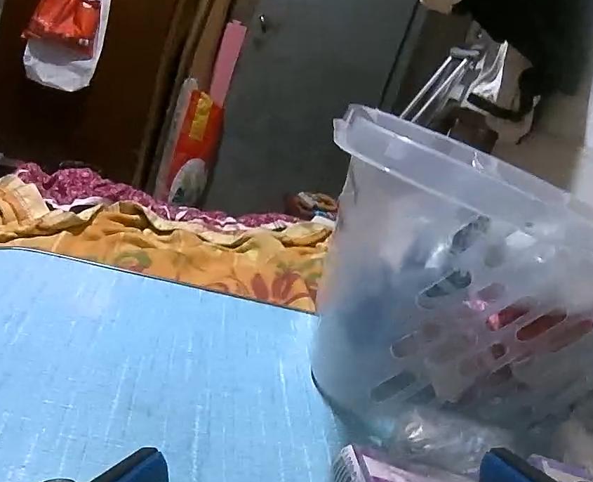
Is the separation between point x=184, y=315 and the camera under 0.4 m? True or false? True
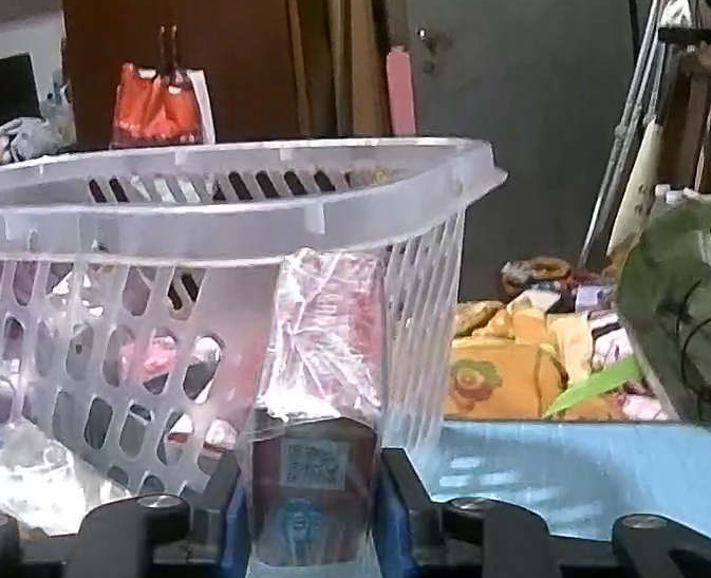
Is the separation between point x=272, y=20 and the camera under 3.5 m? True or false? True
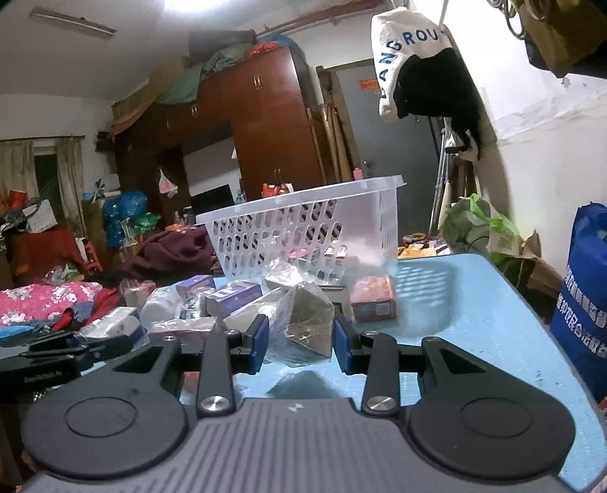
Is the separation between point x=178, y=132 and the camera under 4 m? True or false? True
